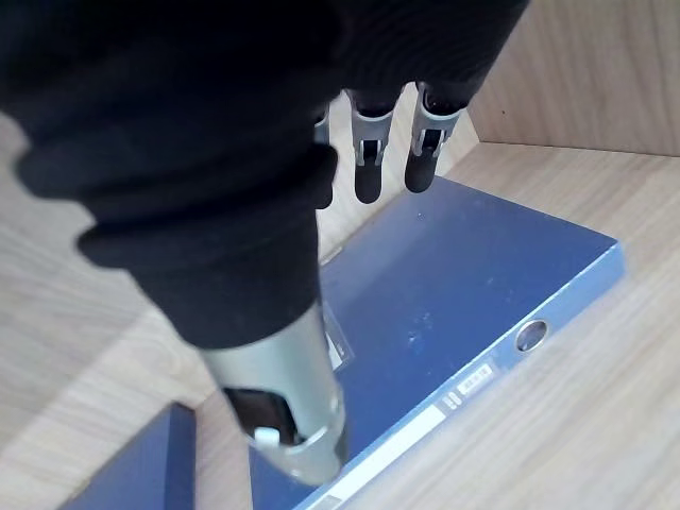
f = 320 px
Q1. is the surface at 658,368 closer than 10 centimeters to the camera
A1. No.

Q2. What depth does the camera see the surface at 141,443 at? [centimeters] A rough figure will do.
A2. 39 centimeters.

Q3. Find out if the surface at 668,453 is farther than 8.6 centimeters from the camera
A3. Yes.

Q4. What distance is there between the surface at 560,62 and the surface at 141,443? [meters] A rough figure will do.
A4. 0.59 meters.

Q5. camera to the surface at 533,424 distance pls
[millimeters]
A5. 191 millimeters.

